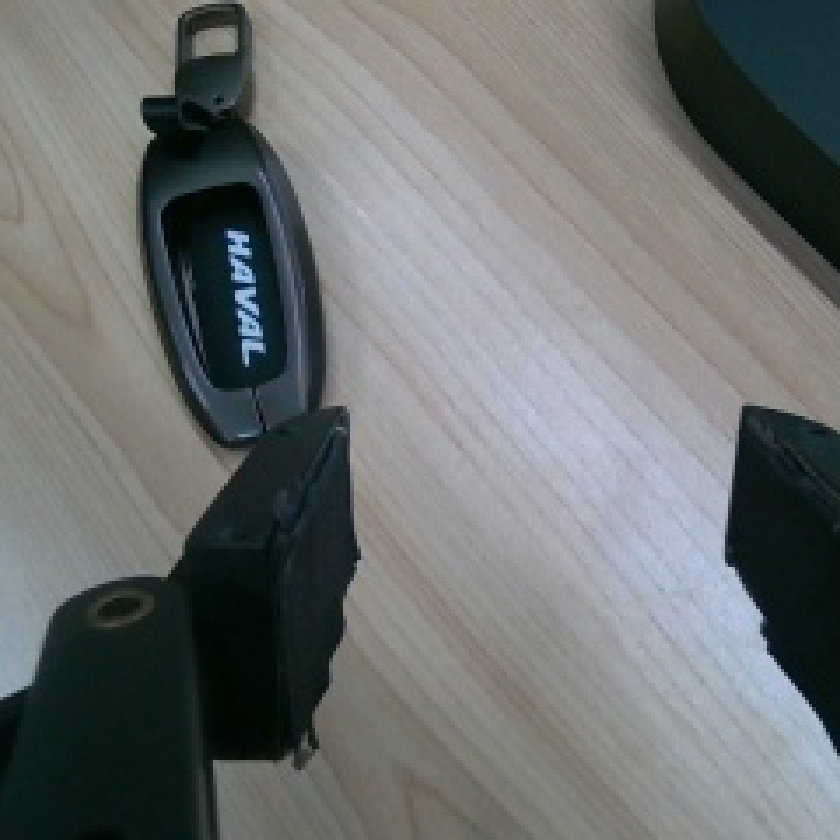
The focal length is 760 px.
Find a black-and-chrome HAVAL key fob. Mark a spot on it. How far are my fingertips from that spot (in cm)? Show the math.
Where the fingertips would meet: at (538, 463), depth ≈ 11.2 cm
Black-and-chrome HAVAL key fob: at (229, 257), depth ≈ 19.4 cm
Ahead = object depth − fingertip depth = 19.4 − 11.2 = 8.2 cm
Right of the fingertips ≈ -7.2 cm
Down from the fingertips ≈ -4.8 cm
Total distance = √(ahead² + right² + down²) = √(8.2² + (-7.2)² + (-4.8)²) = 11.9 cm
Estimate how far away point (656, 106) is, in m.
0.218
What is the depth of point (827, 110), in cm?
21.7
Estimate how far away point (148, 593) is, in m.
0.067
